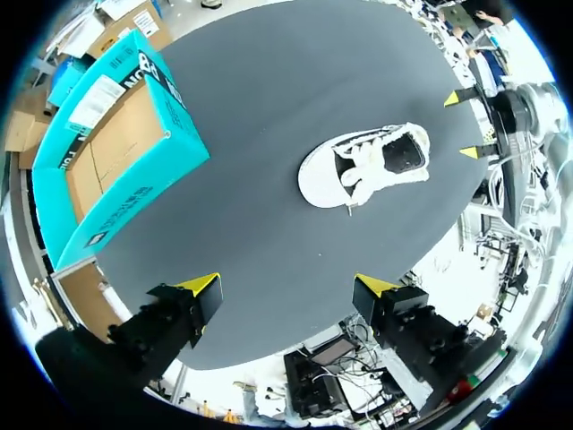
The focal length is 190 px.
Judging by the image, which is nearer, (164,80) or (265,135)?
(164,80)

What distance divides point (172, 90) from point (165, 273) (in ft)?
1.036

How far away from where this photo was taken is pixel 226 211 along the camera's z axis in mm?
289

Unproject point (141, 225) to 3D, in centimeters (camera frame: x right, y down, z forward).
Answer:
(-26.8, 2.5, 27.0)

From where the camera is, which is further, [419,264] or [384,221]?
[419,264]

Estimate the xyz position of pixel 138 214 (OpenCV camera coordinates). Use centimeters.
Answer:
(-27.4, 0.5, 26.7)

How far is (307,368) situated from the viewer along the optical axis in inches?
38.50

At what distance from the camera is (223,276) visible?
0.301 metres

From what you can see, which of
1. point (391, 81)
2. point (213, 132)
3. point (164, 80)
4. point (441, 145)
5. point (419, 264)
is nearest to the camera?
point (164, 80)

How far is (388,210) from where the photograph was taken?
12.82 inches

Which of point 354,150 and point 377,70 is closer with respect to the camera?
point 354,150

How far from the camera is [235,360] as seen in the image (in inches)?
12.92

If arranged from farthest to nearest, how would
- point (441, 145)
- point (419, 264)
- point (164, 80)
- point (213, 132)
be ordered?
point (419, 264)
point (441, 145)
point (213, 132)
point (164, 80)

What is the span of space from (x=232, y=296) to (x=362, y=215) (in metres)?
0.274

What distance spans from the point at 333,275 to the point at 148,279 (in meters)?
0.363

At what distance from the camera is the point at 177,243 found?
0.284 m

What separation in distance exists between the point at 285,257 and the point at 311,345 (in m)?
0.932

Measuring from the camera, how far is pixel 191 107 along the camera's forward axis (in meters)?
0.258

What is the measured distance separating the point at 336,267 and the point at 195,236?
25.0 centimetres

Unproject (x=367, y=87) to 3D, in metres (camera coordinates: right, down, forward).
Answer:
(0.156, -0.245, 0.291)

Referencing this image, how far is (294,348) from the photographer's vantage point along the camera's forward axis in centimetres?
122.2

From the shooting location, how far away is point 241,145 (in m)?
0.279

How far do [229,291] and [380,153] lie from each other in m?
0.325
